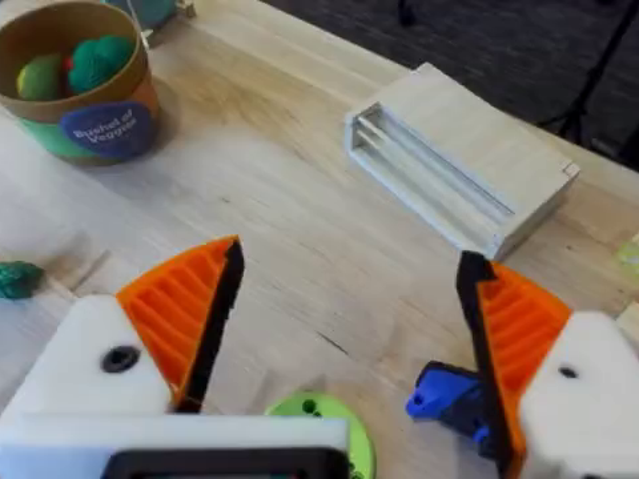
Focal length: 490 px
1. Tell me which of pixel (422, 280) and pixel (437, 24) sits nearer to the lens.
Pixel (422, 280).
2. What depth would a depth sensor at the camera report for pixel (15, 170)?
Around 495 millimetres.
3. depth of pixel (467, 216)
Around 427 millimetres.
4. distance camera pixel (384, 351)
Around 387 millimetres.
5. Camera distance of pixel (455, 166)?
Around 421 millimetres.
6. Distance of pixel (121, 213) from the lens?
Around 465 millimetres.
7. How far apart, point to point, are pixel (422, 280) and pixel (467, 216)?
Around 71 millimetres.
